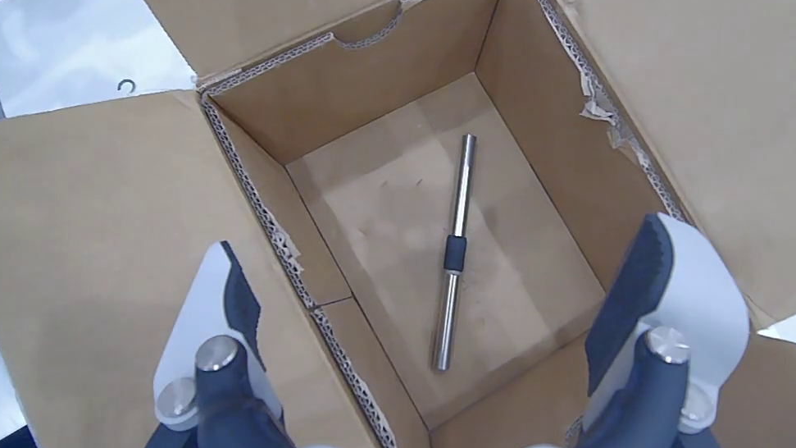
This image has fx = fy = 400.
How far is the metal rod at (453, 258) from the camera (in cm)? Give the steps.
Physical size ≈ 22.1 cm
Endpoints: (439, 371), (470, 135)
Apparent size = √((470 − 439)² + (371 − 135)²) = 238 px
Distance = focal length × physical size / apparent size = 400 × 22.1 / 238 = 37.1 cm
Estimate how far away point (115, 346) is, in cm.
16.8
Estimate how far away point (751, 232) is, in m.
0.234
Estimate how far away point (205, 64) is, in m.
0.225
